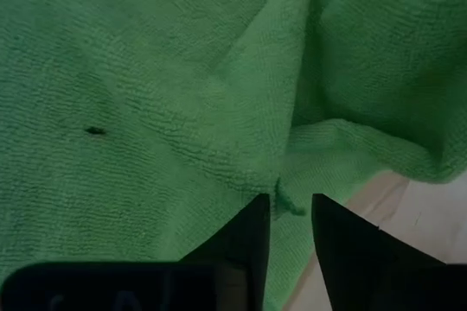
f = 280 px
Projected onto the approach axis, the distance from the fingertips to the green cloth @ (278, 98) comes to 3 cm.
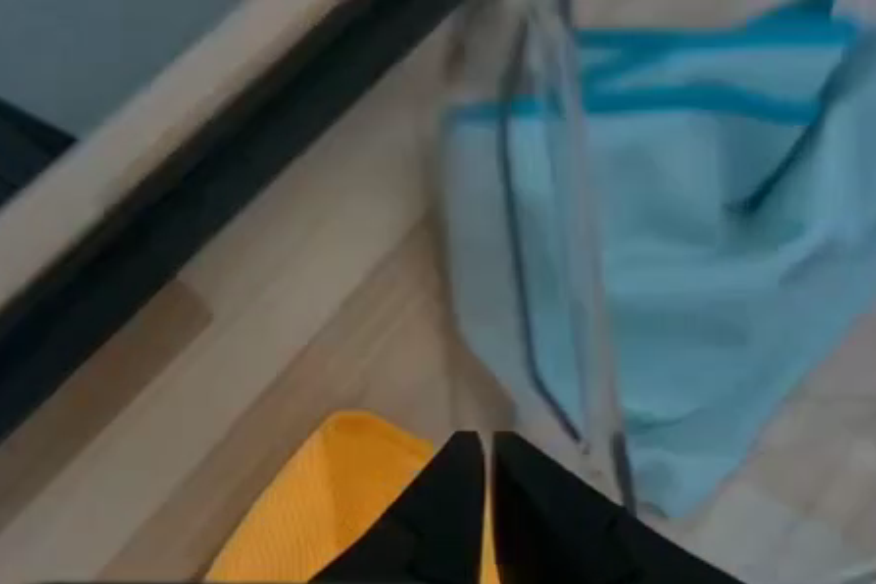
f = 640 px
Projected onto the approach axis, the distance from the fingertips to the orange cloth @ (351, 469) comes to 6 cm.
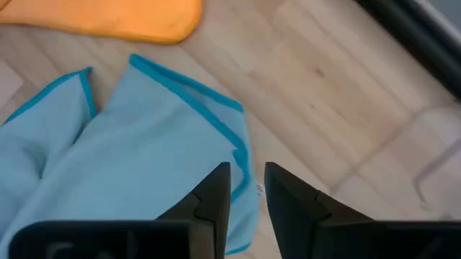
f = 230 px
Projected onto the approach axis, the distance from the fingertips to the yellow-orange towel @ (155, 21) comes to 13 cm.
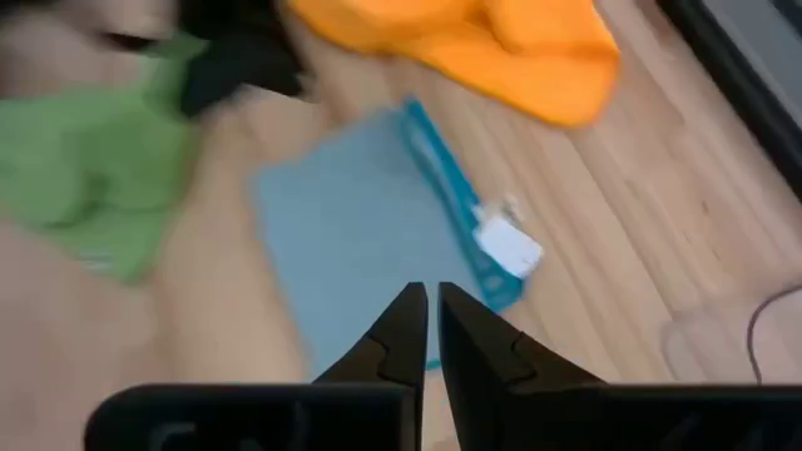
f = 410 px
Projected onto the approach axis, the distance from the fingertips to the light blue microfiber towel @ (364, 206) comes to 25 cm.
